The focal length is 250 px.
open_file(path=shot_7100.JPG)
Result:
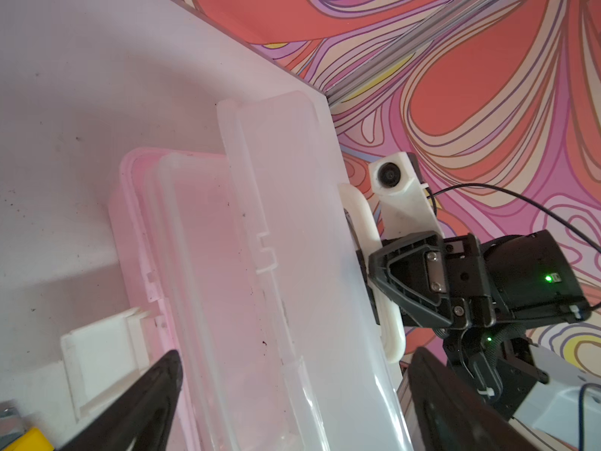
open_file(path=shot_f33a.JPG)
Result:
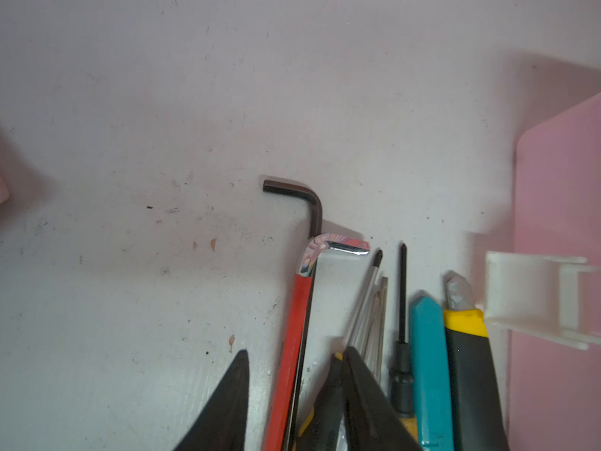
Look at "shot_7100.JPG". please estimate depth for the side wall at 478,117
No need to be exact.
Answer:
22 inches
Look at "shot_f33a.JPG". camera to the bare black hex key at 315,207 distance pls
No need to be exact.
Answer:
7 inches
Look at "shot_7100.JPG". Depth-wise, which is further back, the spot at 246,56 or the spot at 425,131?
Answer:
The spot at 425,131
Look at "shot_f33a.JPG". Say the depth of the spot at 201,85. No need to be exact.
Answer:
7 inches
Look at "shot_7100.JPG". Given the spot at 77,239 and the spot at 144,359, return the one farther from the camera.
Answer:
The spot at 77,239
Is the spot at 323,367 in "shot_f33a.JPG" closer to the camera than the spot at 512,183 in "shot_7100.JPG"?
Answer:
Yes
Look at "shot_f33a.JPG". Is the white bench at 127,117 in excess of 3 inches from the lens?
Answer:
Yes
